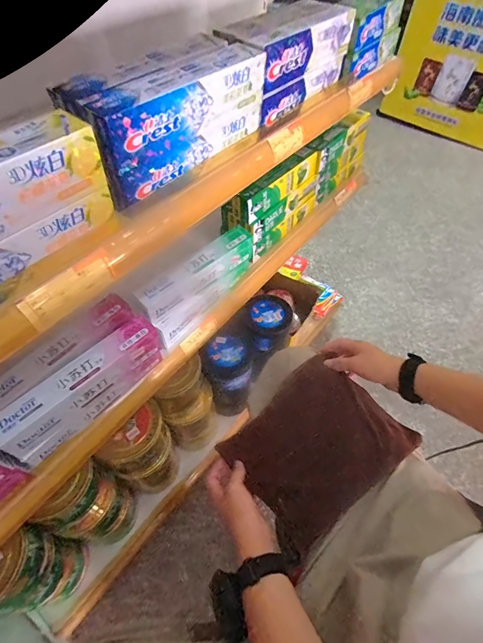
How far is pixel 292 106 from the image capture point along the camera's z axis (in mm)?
526

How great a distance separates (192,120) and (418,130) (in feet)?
8.578

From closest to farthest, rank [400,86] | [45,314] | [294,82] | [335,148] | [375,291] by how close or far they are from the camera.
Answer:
[45,314] < [294,82] < [335,148] < [375,291] < [400,86]

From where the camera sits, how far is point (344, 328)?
53.34 inches

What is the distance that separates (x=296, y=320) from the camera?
43.94 inches

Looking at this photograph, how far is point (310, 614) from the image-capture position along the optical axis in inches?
15.61

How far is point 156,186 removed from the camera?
1.294 feet

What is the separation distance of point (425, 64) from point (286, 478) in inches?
102.02

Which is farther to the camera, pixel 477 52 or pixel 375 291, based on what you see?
pixel 477 52

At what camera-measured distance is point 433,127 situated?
229.1cm

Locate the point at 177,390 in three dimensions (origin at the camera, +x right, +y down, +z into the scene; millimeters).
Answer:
(-133, 144, 721)

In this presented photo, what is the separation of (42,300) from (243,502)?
0.363 m

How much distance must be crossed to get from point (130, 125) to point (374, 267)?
1.441 metres

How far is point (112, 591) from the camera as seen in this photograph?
0.842 metres

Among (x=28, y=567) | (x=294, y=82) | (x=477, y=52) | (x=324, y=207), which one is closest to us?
(x=294, y=82)

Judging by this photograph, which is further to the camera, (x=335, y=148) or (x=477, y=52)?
(x=477, y=52)

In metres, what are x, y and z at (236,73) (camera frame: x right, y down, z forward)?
(-0.006, -0.280, 0.393)

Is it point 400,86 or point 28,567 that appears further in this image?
point 400,86

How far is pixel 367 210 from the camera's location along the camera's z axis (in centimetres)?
183.6

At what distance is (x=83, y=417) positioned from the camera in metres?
0.502

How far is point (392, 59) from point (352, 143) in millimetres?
164

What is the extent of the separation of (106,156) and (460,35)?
248.3 cm

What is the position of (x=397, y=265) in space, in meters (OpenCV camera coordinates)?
(0.713, -0.257, 1.594)
